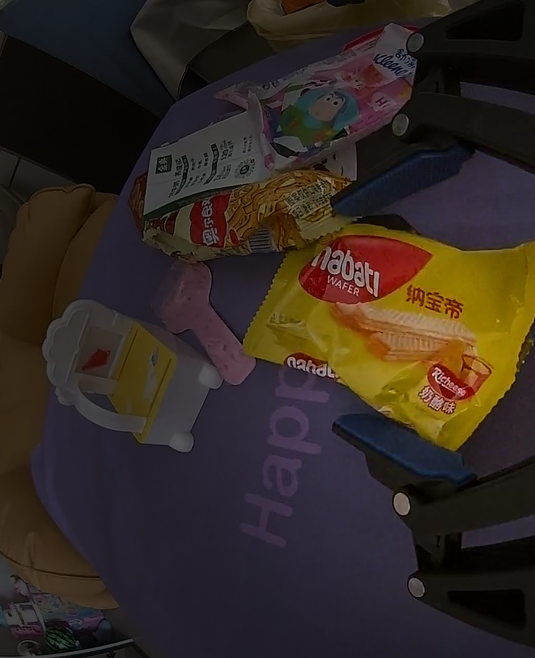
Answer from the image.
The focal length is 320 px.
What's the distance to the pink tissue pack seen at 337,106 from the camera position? 0.116 m
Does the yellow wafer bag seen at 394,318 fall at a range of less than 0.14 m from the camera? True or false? true
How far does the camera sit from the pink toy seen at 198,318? 0.192 m
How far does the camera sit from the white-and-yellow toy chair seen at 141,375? 0.168 m
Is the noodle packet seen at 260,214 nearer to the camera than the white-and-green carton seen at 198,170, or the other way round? the noodle packet
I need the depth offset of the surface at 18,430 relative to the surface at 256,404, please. 0.402 m
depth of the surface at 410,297 0.103 m
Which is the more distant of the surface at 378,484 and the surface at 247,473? the surface at 247,473
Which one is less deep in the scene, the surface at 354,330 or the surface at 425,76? the surface at 425,76
